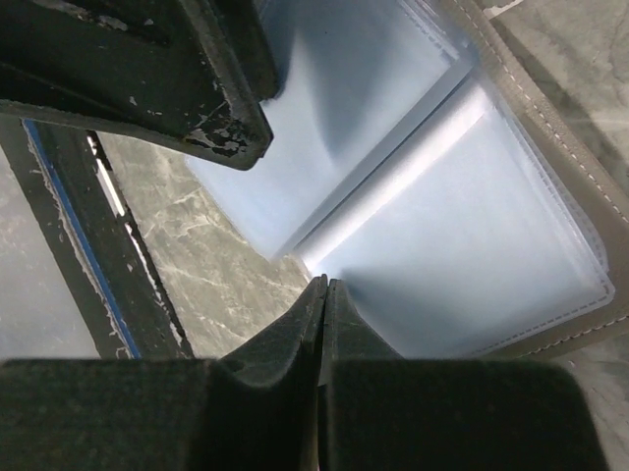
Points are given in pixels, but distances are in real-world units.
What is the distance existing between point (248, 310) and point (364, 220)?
0.098m

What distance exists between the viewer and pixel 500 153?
0.336ft

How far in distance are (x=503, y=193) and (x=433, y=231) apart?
0.022 meters

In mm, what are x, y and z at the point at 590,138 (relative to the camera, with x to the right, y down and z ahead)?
(68, -24, 100)

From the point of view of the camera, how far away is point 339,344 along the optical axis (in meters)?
0.086

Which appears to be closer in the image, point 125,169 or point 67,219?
point 125,169

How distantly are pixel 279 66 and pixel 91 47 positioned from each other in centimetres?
5.7

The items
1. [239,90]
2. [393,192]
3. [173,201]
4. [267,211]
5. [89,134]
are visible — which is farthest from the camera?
[89,134]

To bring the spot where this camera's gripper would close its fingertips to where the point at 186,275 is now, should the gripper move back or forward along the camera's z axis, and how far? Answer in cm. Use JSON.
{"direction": "forward", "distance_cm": 8.5}

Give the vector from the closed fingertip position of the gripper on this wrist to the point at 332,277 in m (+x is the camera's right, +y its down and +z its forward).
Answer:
(0.002, -0.003, 0.000)

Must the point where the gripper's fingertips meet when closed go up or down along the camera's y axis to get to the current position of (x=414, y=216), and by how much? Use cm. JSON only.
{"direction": "up", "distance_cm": 2.4}

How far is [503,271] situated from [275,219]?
0.075 metres

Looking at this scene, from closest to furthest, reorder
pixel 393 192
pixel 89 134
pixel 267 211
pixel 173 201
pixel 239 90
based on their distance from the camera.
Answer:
pixel 239 90 → pixel 393 192 → pixel 267 211 → pixel 173 201 → pixel 89 134

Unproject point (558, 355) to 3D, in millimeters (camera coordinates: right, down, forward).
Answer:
(72, 35, 120)

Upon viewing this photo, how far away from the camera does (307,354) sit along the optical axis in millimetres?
83

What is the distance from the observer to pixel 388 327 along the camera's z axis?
0.446 feet

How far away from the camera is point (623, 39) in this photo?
9.0cm

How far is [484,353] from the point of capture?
0.120 m

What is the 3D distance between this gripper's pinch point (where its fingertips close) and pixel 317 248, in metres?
0.014

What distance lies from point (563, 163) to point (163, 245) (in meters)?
0.201

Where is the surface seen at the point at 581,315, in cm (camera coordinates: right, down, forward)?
(7.1, 2.1, 10.8)

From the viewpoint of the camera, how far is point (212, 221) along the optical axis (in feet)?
0.669

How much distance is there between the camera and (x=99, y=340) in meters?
0.325

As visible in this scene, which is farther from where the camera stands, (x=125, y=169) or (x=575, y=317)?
(x=125, y=169)

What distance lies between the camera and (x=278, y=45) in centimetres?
12.4

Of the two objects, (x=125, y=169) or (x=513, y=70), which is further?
(x=125, y=169)

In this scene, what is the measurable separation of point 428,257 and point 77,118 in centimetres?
9.2
